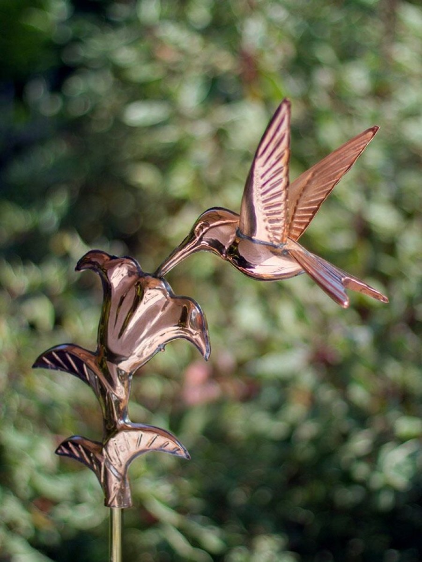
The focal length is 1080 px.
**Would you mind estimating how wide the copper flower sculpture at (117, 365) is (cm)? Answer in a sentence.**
The breadth of the copper flower sculpture at (117, 365) is about 12.7 cm.

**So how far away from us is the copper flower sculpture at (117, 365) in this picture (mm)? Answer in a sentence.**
Looking through the camera, the copper flower sculpture at (117, 365) is about 819 mm away.

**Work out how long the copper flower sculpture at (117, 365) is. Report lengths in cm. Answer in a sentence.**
A ruler laid along the copper flower sculpture at (117, 365) would read about 18.5 cm.

